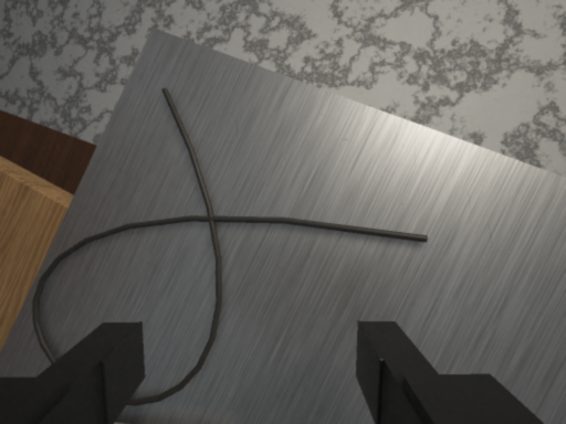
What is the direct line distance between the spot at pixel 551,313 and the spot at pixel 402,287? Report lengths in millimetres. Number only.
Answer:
69
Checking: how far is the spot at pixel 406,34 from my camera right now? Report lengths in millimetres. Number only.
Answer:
794
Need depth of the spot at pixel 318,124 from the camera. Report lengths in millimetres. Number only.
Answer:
172
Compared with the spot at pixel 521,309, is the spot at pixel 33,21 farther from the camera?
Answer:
yes
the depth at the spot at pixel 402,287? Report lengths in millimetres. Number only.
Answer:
154
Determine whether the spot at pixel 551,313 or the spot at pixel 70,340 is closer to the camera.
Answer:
spot at pixel 551,313
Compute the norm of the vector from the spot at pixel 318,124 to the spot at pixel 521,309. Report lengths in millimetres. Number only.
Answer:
145
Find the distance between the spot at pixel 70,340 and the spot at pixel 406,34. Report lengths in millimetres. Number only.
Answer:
972
